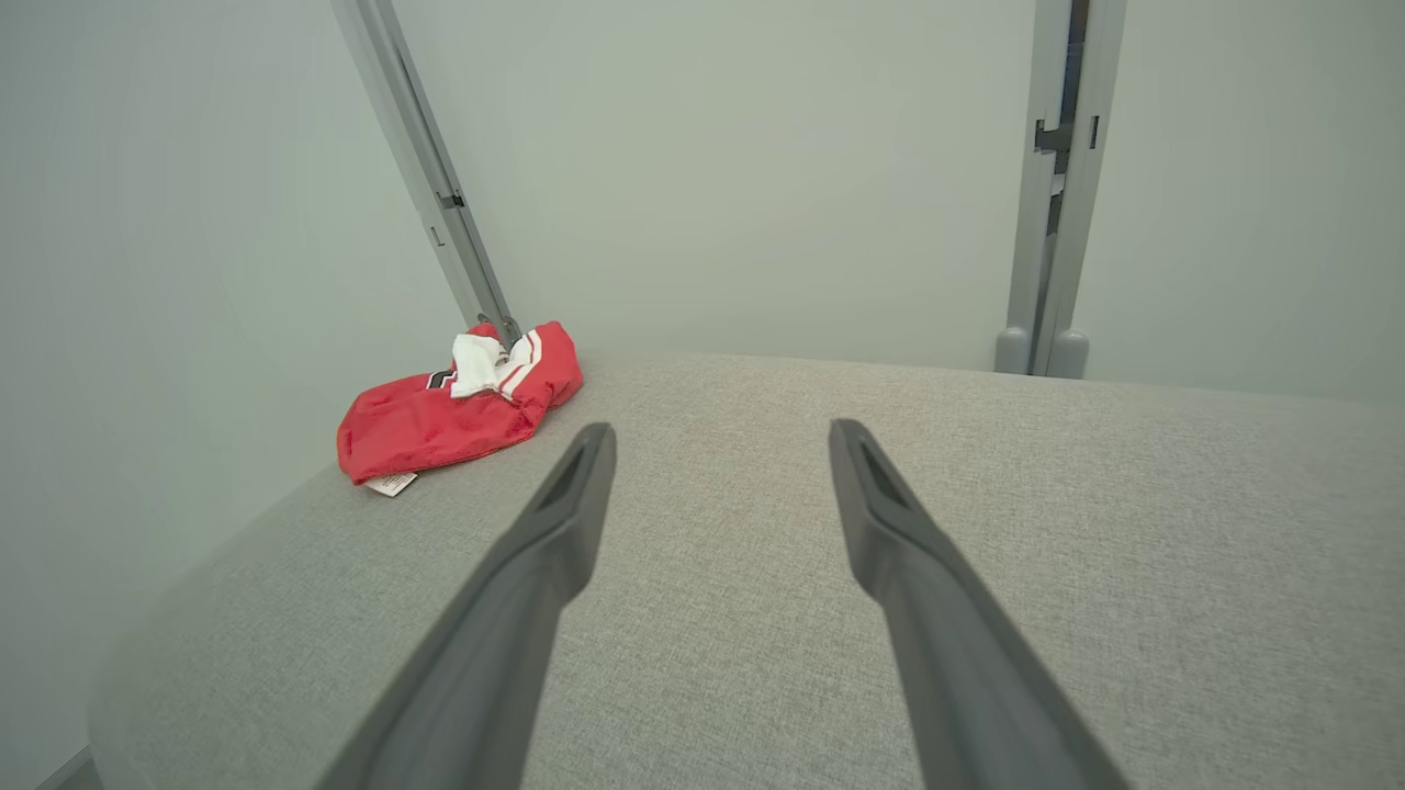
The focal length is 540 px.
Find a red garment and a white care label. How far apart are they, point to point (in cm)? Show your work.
Red garment: pixel (412, 429), depth ≈ 47.7 cm
White care label: pixel (388, 484), depth ≈ 44.3 cm
Gap in the image plane ≈ 4.3 cm
Depth gap = 47.7 - 44.3 = 3.4 cm
Straight-line distance = √(gap in the image plane² + depth gap²) = √(4.3² + 3.4²) = 5.5 cm
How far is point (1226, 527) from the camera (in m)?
0.27
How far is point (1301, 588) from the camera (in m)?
0.23
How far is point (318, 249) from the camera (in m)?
0.81
